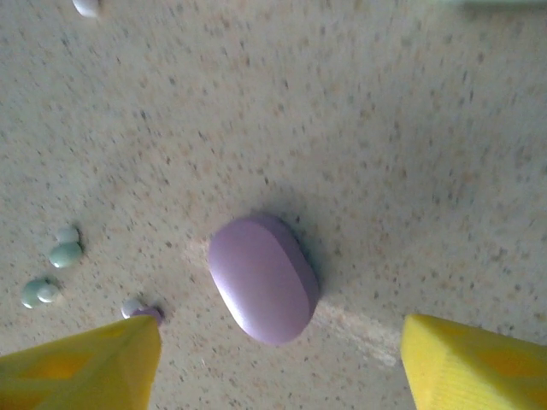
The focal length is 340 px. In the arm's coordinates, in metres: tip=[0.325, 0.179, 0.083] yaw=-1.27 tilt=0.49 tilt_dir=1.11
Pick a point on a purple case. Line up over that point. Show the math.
Purple case: at (263, 277)
Where the gripper would land: (332, 263)
Offset right in the image ≈ -0.026 m
Offset up in the image ≈ -0.001 m
Image right, in the arm's axes = (cos(yaw), sin(yaw)) = (cos(-1.27), sin(-1.27)) = (0.296, -0.955)
Image up, in the arm's axes = (-sin(yaw), cos(yaw)) = (0.955, 0.296)
Move = offset right × image right + offset up × image up = -0.026 × (0.296, -0.955) + (-0.001) × (0.955, 0.296) = (-0.009, 0.025) m
Target = tip + move = (0.325, 0.179) + (-0.009, 0.025) = (0.316, 0.204) m
Distance to move = √((-0.009)² + 0.025²) = 0.027 m
Already lined up (within 0.02 m)? 0.027 ≥ 0.02, so no
